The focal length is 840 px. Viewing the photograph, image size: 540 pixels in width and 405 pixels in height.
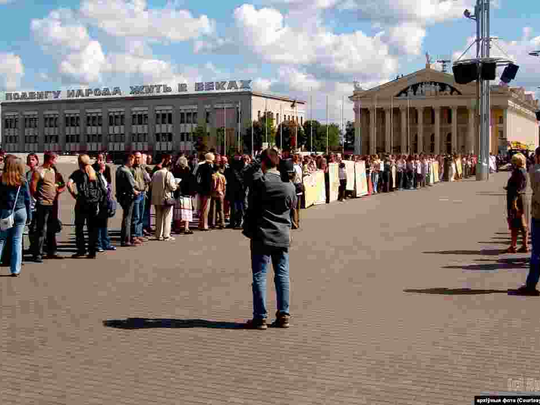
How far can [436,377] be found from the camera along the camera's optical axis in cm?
706

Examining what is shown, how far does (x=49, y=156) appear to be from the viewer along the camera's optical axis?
15.4 meters

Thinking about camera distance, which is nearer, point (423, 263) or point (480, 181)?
point (423, 263)

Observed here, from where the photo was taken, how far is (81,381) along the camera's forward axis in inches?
273

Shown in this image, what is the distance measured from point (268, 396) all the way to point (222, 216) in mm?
15866

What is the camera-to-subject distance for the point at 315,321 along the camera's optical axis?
31.4 ft

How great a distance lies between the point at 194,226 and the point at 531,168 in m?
12.8

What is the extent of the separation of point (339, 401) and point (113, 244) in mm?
12745

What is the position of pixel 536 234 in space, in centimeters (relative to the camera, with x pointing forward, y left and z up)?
(1148, -367, -44)

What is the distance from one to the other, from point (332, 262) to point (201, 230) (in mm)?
7470

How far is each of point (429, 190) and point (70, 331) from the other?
122 feet

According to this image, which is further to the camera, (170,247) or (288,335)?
(170,247)

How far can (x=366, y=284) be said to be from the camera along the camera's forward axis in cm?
1250

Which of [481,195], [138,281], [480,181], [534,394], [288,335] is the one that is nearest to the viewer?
[534,394]

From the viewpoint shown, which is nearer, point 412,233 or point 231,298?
point 231,298

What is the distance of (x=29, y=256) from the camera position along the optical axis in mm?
16177

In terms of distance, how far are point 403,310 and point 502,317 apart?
3.83 feet

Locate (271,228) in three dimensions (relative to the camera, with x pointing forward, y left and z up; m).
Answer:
(9.44, -0.02, -0.30)

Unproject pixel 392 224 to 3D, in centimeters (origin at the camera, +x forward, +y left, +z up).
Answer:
(2351, -345, -62)

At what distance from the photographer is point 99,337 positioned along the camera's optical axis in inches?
342

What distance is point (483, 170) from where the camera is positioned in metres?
55.9

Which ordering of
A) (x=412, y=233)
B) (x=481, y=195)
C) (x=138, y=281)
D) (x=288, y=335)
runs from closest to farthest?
(x=288, y=335)
(x=138, y=281)
(x=412, y=233)
(x=481, y=195)

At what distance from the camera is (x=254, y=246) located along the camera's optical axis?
9.46 meters
